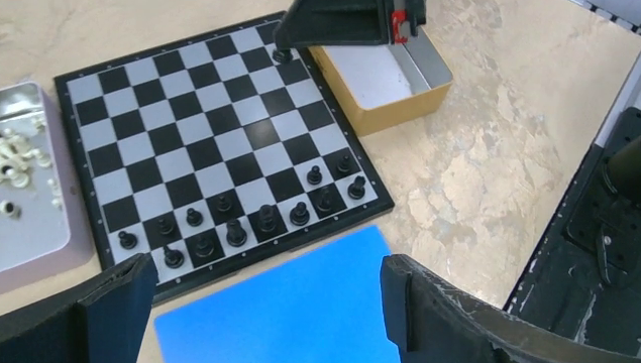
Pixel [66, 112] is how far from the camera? About 445 mm.
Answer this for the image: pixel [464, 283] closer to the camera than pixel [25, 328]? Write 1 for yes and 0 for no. 0
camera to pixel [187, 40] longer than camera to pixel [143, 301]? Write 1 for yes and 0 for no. 1
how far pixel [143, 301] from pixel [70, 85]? About 421 mm.
